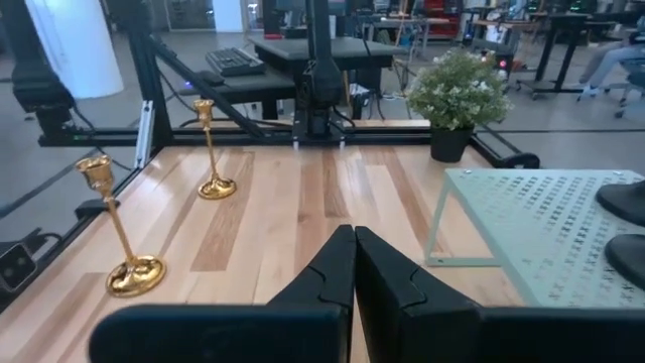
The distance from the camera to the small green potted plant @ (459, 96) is 57.2 centimetres.
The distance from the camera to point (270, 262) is 42.2 centimetres.
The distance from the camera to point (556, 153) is 260.4 centimetres.
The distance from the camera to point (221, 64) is 110.5 centimetres.
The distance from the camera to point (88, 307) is 35.7 centimetres.
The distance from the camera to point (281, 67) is 106.7 centimetres.
